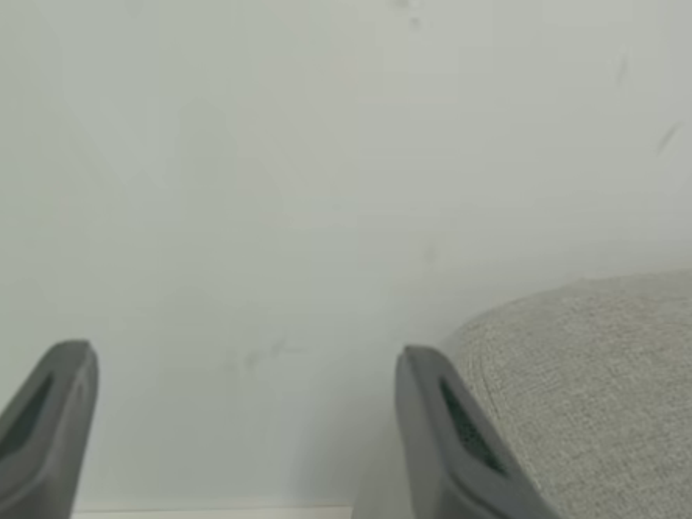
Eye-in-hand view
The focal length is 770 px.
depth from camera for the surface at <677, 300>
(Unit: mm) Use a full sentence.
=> In this image, the depth of the surface at <677, 300> is roughly 294 millimeters.
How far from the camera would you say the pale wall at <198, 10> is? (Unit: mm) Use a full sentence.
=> The depth of the pale wall at <198, 10> is 371 millimeters.
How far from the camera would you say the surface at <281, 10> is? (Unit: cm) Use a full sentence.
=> The depth of the surface at <281, 10> is 37.6 centimeters.
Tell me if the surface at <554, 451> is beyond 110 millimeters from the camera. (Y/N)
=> Y
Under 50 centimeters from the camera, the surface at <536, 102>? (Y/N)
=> Y
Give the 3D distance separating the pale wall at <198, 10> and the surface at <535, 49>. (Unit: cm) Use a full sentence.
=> From the pale wall at <198, 10> to the surface at <535, 49> it is 16.7 centimeters.
